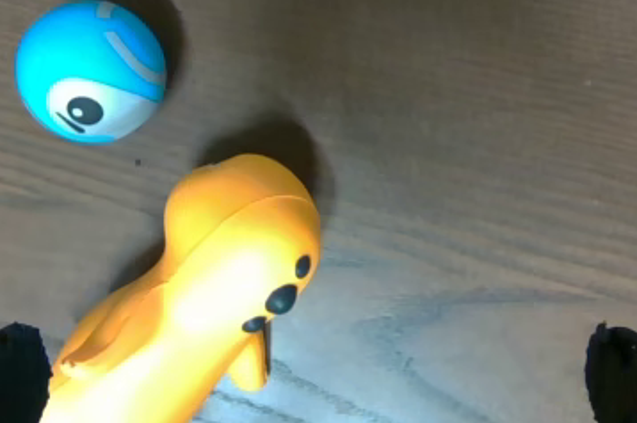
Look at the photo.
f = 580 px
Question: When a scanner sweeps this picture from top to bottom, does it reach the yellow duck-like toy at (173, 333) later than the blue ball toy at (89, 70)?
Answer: yes

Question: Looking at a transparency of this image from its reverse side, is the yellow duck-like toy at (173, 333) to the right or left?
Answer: right

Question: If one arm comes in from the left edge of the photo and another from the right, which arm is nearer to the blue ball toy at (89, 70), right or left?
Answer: left

